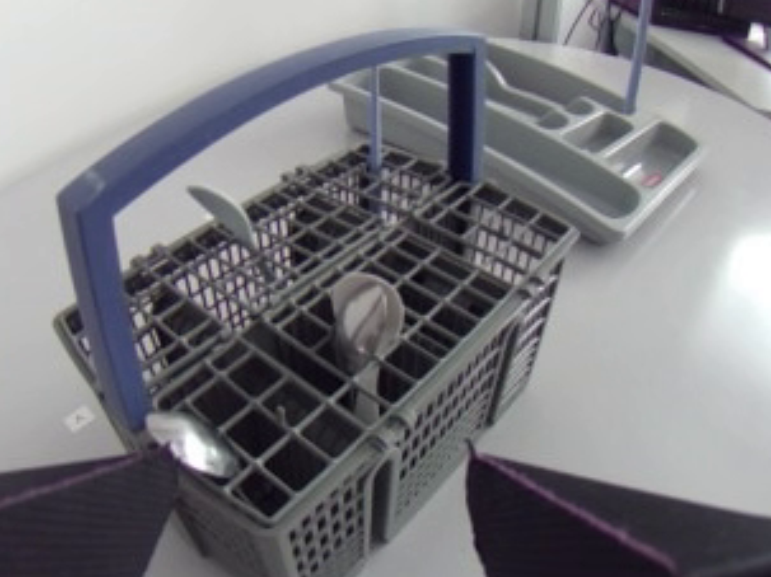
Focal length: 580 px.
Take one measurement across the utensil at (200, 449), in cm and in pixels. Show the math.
Physical span: about 3.2 cm
Edges: (153, 413), (234, 474)
Span in pixels = sqrt((234 - 153)^2 + (474 - 413)^2) = 101 px
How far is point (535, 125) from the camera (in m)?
0.54
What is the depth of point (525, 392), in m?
0.35
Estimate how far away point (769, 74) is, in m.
0.97
